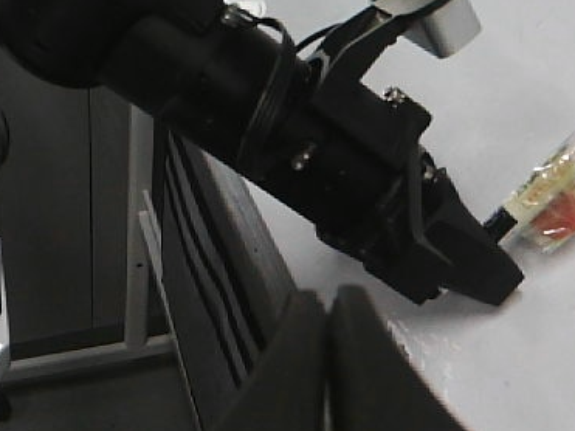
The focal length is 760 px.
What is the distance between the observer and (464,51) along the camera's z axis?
0.471 meters

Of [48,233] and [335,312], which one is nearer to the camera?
[335,312]

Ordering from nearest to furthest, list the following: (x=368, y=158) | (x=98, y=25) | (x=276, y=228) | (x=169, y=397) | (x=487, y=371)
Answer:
(x=98, y=25), (x=368, y=158), (x=487, y=371), (x=276, y=228), (x=169, y=397)

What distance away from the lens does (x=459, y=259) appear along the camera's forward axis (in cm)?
34.3

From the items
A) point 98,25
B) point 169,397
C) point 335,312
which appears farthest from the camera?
point 169,397

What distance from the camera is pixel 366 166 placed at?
0.310 meters

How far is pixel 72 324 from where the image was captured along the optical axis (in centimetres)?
147.2

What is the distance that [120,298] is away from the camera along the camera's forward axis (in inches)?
57.79

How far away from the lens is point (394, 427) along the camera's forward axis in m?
0.078

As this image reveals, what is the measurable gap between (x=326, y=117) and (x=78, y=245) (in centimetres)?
114.4

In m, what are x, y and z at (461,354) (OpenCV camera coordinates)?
(0.084, 0.066, 0.370)

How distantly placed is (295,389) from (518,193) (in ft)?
1.013

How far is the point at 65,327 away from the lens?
1472 mm

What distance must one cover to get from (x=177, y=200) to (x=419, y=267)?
604 millimetres

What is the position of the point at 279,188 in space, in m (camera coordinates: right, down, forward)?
(-0.003, -0.011, 0.319)

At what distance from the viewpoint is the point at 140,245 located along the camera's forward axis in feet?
4.475

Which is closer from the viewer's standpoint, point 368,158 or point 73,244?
point 368,158

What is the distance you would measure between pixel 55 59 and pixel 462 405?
0.233 m

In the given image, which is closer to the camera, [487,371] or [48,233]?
[487,371]

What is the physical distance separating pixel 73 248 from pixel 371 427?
135.2 centimetres

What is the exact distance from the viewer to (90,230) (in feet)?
4.465

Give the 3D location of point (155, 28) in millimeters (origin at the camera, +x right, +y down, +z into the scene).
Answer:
(-48, -69, 277)

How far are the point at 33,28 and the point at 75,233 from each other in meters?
1.113
